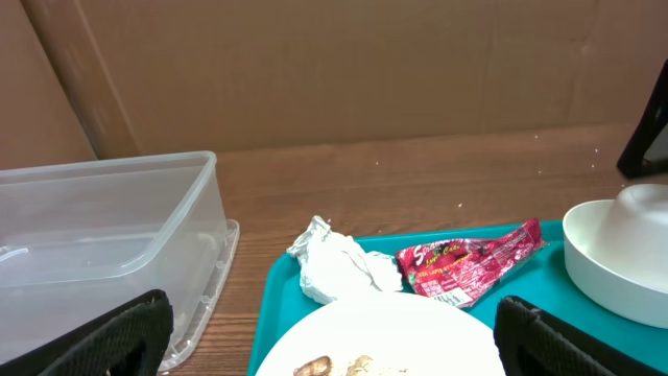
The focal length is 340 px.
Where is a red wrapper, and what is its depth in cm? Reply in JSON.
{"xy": [453, 269], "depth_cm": 30.3}
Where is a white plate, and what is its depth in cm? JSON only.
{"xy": [400, 328], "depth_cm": 25.7}
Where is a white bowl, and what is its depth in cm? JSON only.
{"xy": [637, 301], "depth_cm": 23.6}
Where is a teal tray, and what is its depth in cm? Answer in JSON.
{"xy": [539, 281], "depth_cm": 30.0}
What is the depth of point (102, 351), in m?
0.07
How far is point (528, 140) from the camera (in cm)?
55.0
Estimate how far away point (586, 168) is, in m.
0.46
